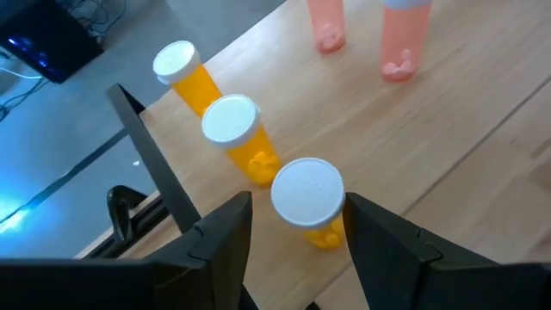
Q1. Swiping on a touchscreen showing this image from the white cap at (176, 61) straight over to the pink bottle at (399, 51), would the swipe go right or left?
A1. Right

Q2. Suppose the pink bottle at (399, 51) stays put and the white cap at (176, 61) gets nudged toward it. Seen from the camera, does the white cap at (176, 61) slide right or left?
A2. Right

